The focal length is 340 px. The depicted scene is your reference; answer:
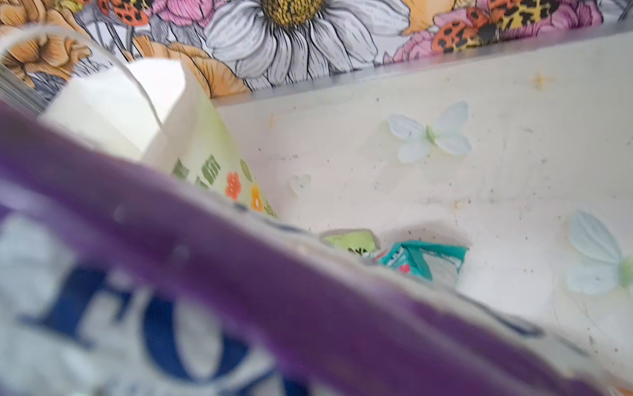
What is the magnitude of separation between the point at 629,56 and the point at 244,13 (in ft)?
1.641

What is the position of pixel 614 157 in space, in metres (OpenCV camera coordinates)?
(0.321, -0.040, 0.395)

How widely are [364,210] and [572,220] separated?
21.9 cm

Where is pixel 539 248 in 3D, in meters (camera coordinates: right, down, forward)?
(0.232, 0.051, 0.371)

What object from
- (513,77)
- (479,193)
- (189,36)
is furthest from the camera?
(189,36)

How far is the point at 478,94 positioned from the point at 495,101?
2.3 cm

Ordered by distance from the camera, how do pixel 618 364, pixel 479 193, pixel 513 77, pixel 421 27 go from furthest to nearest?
1. pixel 421 27
2. pixel 513 77
3. pixel 479 193
4. pixel 618 364

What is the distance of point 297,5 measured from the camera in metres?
0.504

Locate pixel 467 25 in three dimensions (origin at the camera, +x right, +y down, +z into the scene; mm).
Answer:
(213, -229, 515)

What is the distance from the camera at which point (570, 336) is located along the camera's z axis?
0.329 metres

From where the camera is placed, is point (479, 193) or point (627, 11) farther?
point (627, 11)

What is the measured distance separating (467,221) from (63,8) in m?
0.676

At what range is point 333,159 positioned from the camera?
1.638ft

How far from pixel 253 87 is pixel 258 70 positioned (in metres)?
0.039

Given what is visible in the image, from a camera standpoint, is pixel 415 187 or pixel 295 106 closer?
pixel 415 187

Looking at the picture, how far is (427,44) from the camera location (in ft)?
1.784

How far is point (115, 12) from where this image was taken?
0.535 metres

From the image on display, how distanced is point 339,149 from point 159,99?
11.33 inches

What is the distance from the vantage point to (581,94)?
441mm

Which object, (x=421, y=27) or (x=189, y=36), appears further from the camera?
(x=189, y=36)

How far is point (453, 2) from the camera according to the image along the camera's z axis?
1.600 feet

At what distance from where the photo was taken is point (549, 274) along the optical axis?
0.358 meters

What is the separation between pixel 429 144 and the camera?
467 mm
